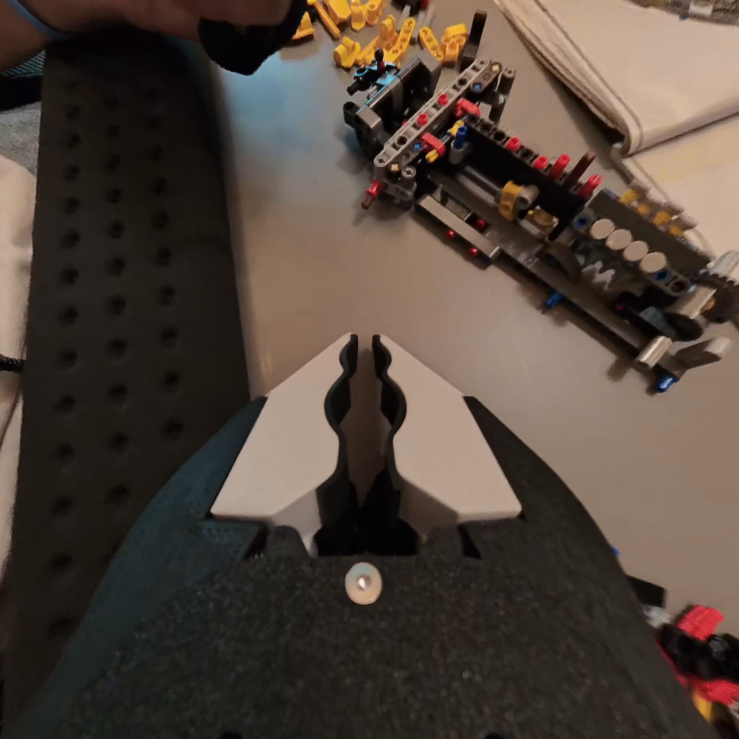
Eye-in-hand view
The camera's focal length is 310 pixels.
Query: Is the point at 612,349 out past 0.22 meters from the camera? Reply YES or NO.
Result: NO
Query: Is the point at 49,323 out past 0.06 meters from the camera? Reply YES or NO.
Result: YES
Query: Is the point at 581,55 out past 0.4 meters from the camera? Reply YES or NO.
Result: NO
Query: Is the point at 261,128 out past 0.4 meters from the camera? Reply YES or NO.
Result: NO
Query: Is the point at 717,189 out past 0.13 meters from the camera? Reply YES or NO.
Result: YES
